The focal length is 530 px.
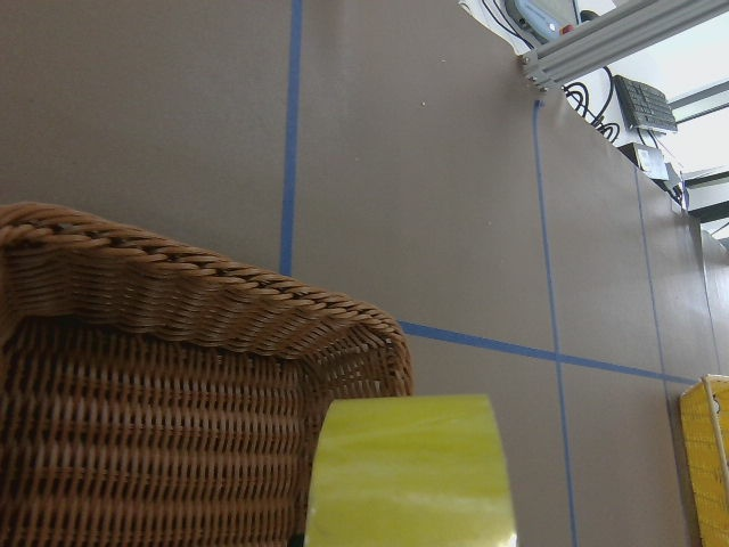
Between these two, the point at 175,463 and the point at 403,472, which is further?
the point at 175,463

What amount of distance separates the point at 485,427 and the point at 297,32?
0.365 m

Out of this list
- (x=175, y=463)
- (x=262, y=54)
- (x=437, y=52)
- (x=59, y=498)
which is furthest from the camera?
(x=437, y=52)

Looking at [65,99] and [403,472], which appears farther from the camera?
[65,99]

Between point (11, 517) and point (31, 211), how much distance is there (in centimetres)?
13.3

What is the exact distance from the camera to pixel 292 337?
324 mm

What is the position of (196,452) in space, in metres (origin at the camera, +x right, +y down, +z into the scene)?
(-0.091, 0.096, 0.287)

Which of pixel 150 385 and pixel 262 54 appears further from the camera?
pixel 262 54

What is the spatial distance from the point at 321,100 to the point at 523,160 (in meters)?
0.335

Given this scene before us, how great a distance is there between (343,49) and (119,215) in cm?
25.9

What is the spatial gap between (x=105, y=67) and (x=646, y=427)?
0.835 m

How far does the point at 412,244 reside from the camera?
478 mm

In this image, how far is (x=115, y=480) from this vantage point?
25.6 cm

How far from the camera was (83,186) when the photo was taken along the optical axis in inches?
11.20

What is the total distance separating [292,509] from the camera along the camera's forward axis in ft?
1.064

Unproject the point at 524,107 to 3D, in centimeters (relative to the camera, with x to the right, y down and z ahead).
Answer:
(21.1, -22.2, 69.7)

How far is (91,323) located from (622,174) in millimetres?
921

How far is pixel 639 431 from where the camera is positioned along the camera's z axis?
0.777 metres

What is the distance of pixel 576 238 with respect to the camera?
29.19 inches

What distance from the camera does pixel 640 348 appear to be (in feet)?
2.762

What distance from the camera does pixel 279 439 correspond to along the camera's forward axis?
0.326 meters

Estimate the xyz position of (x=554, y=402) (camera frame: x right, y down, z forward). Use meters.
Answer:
(0.218, 0.146, 0.609)

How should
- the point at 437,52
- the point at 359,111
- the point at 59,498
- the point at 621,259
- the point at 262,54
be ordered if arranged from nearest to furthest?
the point at 59,498 < the point at 262,54 < the point at 359,111 < the point at 437,52 < the point at 621,259
